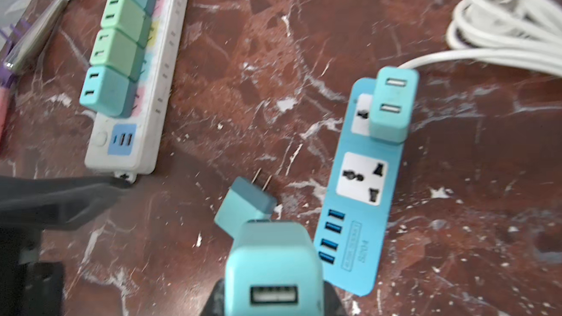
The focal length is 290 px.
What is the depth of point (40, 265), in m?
0.15
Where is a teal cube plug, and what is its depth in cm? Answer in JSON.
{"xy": [108, 90], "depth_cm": 30.1}
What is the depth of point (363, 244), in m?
0.22
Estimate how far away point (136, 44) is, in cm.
33.6
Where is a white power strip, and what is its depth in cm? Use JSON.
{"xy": [123, 145], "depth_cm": 32.0}
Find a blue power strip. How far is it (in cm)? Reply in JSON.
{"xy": [350, 234], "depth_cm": 22.2}
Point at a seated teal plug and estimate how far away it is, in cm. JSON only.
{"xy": [395, 87], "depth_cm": 19.7}
